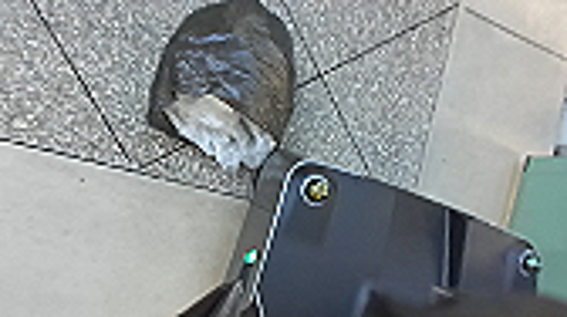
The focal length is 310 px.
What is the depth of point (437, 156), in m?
1.029
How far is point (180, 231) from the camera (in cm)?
76.9
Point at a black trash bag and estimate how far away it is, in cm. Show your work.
Pixel: (221, 92)
Opposite edges: (171, 45), (289, 110)
Size in the image = √((289 - 171)² + (110 - 45)²) = 135 px
Real size ≈ 29.1 cm
Depth = focal length × real size / size in the image = 310 × 29.1 / 135 = 66.8 cm
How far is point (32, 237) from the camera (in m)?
0.715
